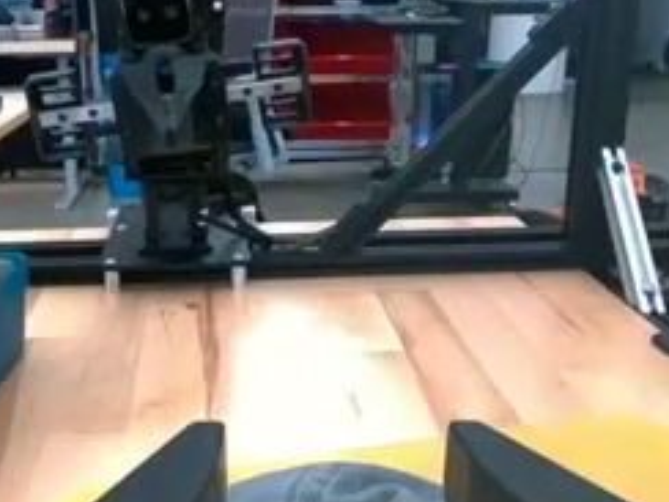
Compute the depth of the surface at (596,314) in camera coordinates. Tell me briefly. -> 70.7 centimetres from the camera.
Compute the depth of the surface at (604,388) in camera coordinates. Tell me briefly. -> 58.1 centimetres from the camera.
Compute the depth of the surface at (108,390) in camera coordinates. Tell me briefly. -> 55.4 centimetres from the camera.
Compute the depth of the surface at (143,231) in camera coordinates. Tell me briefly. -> 81.9 centimetres from the camera.
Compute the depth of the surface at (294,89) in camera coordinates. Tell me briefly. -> 61.3 centimetres from the camera.
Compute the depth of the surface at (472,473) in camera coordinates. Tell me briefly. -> 9.2 centimetres from the camera.
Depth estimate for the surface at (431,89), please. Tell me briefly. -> 441.2 centimetres, roughly.
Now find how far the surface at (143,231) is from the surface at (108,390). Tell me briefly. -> Just about 28.7 centimetres.
